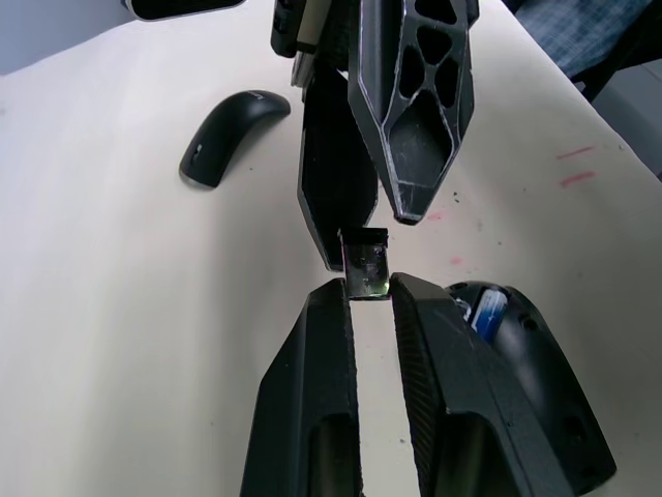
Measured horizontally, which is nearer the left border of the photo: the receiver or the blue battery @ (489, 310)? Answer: the receiver
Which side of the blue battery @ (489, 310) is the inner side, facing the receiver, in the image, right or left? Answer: left
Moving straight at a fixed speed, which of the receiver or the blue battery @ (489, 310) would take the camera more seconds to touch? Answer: the blue battery
